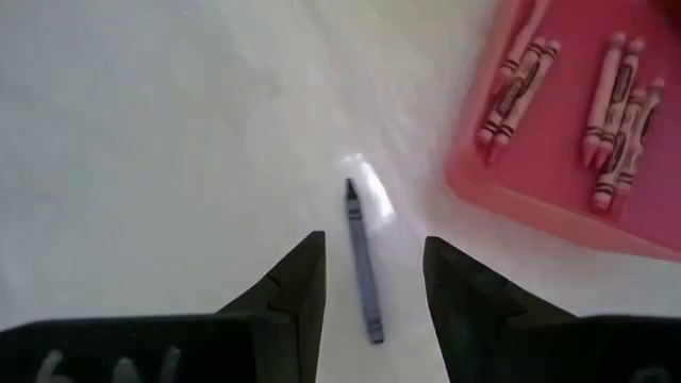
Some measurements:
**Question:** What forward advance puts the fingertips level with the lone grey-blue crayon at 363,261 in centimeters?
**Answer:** 9.8 centimetres

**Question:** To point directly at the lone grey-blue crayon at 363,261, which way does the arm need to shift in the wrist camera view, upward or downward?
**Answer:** Down

